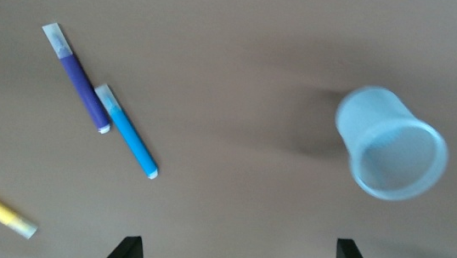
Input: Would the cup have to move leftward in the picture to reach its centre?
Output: Yes
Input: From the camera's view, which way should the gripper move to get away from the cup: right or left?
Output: Left
